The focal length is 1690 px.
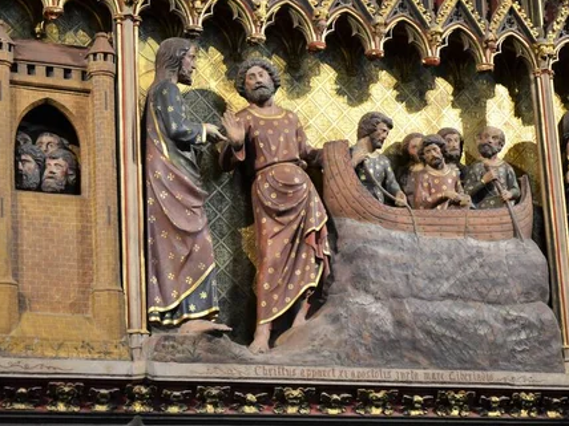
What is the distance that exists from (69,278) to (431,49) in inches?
148

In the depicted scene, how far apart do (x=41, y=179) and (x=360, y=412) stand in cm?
298

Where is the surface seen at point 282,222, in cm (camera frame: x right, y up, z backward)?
(-2, -7, -1305)

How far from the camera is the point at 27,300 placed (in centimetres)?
1216

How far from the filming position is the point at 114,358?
12.1m

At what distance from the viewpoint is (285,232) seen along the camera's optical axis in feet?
42.7

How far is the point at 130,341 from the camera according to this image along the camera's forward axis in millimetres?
12243

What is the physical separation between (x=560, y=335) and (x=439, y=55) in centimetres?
256

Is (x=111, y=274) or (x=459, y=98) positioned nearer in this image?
(x=111, y=274)

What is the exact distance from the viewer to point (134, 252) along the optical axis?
40.9 feet

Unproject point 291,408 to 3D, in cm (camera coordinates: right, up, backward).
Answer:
(5, -146, -1260)

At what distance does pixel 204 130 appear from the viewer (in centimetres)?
1281

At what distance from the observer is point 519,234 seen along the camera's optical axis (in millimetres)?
13878

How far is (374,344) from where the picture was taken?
12932 mm

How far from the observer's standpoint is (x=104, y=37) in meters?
12.9

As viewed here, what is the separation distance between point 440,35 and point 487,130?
3.01ft

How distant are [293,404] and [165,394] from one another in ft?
3.36

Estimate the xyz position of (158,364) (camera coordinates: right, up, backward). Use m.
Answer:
(-0.90, -1.08, -12.08)

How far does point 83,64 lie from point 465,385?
3.86m

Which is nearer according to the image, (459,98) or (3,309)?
(3,309)
